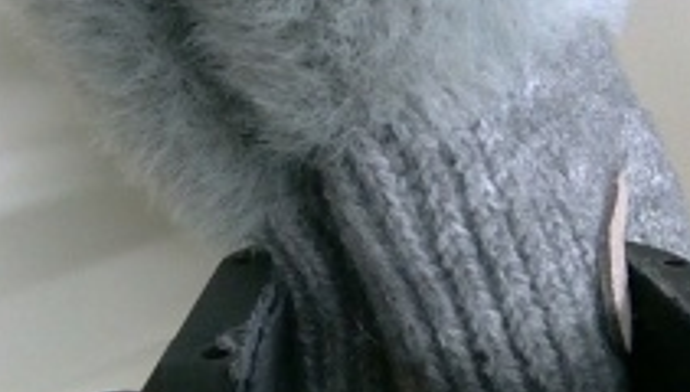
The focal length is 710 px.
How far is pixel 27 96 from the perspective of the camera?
0.180 meters

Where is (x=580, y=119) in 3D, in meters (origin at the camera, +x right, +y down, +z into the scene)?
(0.029, -0.009, 0.087)

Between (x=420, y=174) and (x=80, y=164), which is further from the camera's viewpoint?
(x=80, y=164)

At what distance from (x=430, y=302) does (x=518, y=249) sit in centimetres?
1.1

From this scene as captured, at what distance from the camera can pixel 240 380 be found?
2.78 inches

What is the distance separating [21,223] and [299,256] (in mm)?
112

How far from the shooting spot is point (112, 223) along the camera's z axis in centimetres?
18.2

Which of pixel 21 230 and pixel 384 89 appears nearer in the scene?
pixel 384 89

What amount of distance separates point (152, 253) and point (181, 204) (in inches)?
3.92

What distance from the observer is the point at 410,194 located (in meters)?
0.077

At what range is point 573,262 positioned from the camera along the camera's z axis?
80mm

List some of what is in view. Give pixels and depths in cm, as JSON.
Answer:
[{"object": "mitten", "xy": [465, 351], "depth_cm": 7.7}]

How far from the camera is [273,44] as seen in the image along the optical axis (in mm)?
76

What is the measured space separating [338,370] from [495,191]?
29 millimetres

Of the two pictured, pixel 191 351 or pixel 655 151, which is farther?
pixel 655 151

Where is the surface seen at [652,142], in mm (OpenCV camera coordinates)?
(43, -8, 97)

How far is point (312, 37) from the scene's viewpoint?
0.075m

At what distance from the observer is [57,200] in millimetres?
177
